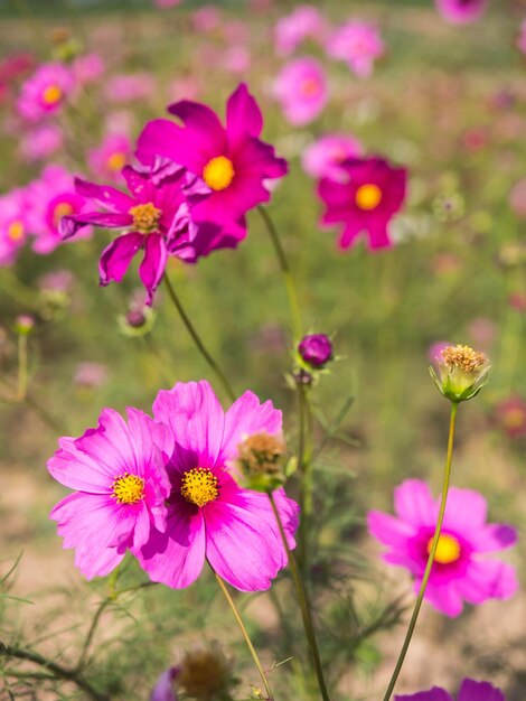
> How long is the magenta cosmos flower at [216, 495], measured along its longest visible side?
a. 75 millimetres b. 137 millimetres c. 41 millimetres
a
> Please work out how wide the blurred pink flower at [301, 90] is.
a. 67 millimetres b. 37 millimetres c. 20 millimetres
a
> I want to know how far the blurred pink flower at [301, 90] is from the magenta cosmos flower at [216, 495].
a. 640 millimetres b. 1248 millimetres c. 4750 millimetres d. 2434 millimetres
a
